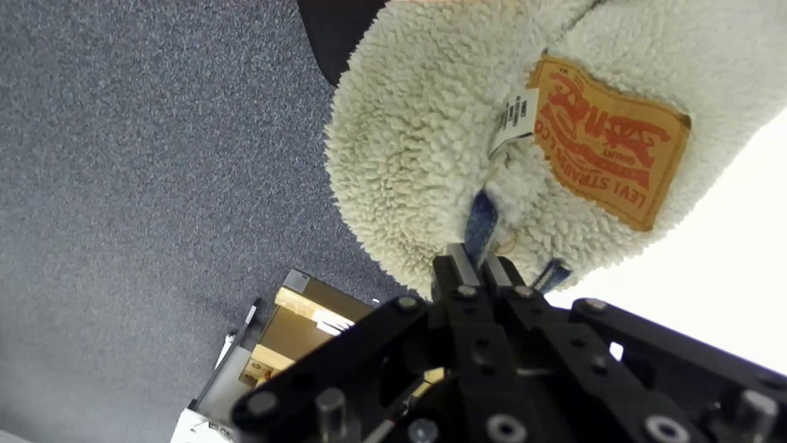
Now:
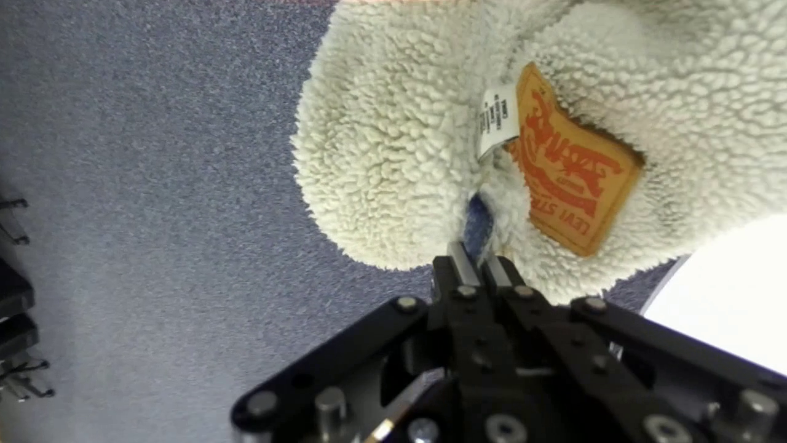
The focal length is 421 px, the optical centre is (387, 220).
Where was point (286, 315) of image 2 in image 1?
[212, 235]
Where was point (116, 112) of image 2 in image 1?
out of view
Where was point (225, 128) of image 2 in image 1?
[108, 58]
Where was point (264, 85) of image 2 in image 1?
[142, 11]
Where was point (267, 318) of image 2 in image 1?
[193, 240]
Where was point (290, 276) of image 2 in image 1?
[208, 199]
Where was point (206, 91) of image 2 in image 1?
[75, 19]
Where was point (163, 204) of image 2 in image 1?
[54, 142]
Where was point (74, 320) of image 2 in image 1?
out of view
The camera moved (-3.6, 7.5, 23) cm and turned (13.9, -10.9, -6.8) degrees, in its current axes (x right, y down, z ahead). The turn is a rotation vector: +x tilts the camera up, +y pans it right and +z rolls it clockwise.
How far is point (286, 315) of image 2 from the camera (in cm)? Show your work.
Match in image 1: (212, 235)
Lens distortion: small
With the camera's turn undone = (212, 235) rotated by (-13.9, 10.9, 6.8) degrees = (290, 320)
Shift in y = 320 - 315 = 5 px, too small to triangulate
Depth by eye ≈ 204.1 cm
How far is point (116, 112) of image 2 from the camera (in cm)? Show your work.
Match in image 1: out of view, so can't triangulate
Depth by eye ≈ 205.3 cm
